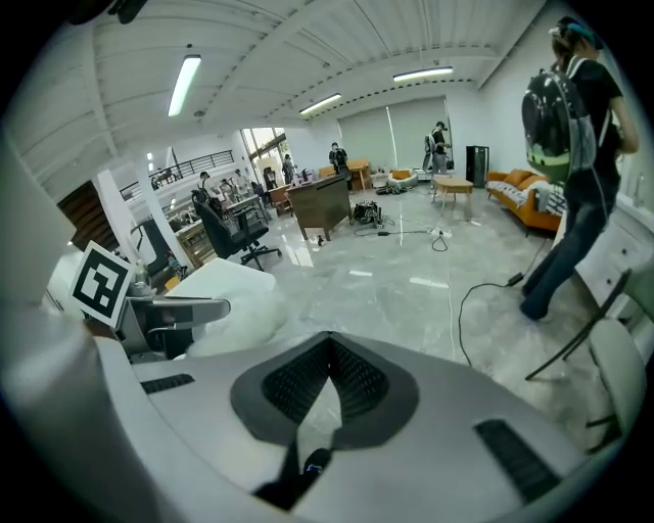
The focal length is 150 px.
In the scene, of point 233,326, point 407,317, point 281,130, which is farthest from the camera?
point 281,130

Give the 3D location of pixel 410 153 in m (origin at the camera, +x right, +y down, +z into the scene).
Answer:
(2.455, -3.169, 3.835)

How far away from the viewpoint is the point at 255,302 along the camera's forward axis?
0.689 ft

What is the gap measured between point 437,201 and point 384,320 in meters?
2.619

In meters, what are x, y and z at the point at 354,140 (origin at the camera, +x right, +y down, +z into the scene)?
(0.840, -3.975, 4.433)

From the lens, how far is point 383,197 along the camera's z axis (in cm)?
331.0

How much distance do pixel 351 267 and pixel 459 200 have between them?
2.562m

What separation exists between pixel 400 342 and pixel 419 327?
0.148m

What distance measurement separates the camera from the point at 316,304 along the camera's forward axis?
3.663ft

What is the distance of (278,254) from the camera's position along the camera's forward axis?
6.427 feet

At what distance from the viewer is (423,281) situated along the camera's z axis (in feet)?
3.382

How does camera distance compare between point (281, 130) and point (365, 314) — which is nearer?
point (365, 314)

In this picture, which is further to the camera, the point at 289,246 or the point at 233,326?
the point at 289,246

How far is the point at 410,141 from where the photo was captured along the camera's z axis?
142.47 inches

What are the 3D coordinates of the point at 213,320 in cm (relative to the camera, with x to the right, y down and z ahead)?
(-14.8, 7.9, 16.2)

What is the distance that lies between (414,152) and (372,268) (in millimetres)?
4621

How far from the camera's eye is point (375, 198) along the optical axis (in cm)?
335.5

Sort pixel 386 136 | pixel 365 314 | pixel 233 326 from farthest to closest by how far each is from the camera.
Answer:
pixel 386 136, pixel 365 314, pixel 233 326

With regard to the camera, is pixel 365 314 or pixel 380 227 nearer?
pixel 365 314

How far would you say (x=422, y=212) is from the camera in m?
2.082

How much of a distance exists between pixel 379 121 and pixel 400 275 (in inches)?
202.41

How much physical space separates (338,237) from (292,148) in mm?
5731

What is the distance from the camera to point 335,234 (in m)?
2.118
